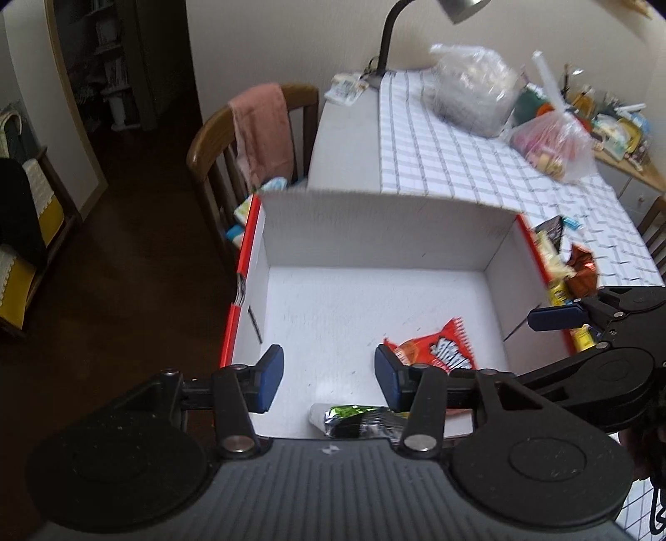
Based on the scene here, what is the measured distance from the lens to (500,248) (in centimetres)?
33.1

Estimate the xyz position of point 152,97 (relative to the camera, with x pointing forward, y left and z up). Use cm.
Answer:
(192.1, 144.2, 146.9)

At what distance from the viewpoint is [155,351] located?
40.56 inches

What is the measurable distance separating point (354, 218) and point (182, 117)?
261.1 centimetres

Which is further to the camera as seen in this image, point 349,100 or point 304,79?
point 304,79

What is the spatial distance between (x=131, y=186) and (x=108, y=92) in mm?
1391

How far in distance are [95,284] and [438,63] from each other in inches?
62.90

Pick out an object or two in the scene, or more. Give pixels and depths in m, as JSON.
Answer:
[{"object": "desk lamp", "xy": [386, 45], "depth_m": 0.669}, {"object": "wooden chair", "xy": [217, 137], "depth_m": 0.560}, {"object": "red packet", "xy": [437, 349], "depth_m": 0.275}, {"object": "green packet", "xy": [357, 420], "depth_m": 0.161}, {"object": "white cardboard box", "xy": [374, 232], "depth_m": 0.323}]

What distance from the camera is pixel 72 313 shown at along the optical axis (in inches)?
42.37

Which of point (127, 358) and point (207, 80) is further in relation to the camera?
point (127, 358)

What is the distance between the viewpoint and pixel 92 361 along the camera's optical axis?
968 millimetres

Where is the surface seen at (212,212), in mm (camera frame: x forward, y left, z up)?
(605, 241, 134)

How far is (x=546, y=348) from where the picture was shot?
0.235 m

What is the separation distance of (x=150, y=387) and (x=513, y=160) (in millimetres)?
732

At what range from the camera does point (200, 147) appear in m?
0.508

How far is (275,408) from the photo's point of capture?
0.269m

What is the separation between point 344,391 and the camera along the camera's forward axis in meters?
0.282

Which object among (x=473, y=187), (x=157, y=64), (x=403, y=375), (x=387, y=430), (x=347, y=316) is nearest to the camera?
(x=403, y=375)
